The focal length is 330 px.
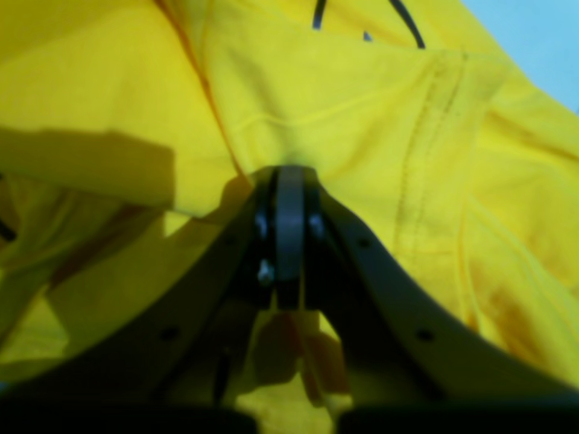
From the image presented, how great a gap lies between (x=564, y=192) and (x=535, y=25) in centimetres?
7.4

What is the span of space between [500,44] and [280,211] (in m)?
0.12

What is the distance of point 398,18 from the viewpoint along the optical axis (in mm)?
117

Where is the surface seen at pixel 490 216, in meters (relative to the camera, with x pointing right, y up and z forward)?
(0.089, 0.000, 0.144)

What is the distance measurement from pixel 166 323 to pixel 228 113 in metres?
0.07

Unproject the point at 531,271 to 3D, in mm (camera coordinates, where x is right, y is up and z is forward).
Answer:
(111, -25, 149)

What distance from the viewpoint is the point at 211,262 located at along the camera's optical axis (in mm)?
76

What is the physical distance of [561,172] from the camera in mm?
146

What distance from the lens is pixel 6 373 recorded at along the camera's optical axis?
0.11 metres

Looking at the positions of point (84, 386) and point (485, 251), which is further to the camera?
point (485, 251)

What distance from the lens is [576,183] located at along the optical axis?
149 mm

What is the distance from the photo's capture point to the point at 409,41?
4.74 inches

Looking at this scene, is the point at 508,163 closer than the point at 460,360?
No

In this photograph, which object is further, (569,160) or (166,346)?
(569,160)

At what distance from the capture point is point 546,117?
5.36 inches

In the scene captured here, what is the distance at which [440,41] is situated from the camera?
122 millimetres

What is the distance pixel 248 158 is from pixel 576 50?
0.503ft

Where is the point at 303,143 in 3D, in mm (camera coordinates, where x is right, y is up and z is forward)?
(5, 26, 116)

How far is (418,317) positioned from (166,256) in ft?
0.28

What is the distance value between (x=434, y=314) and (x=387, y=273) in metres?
0.01

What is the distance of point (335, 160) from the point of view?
12.1 cm
